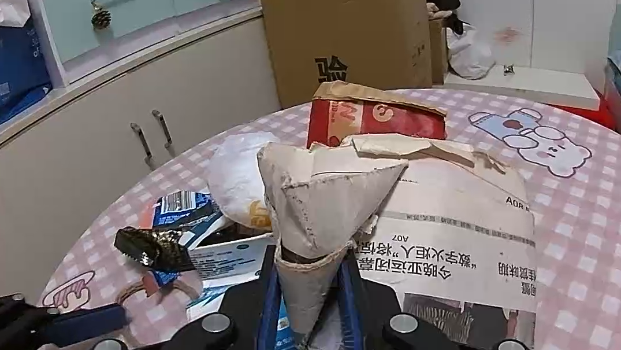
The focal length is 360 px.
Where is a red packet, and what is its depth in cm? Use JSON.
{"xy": [344, 108], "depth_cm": 27.5}
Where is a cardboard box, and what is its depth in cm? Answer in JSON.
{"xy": [360, 30], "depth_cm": 93.1}
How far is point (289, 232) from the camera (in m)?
0.119
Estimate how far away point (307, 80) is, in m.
1.102
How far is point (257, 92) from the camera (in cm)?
112.5
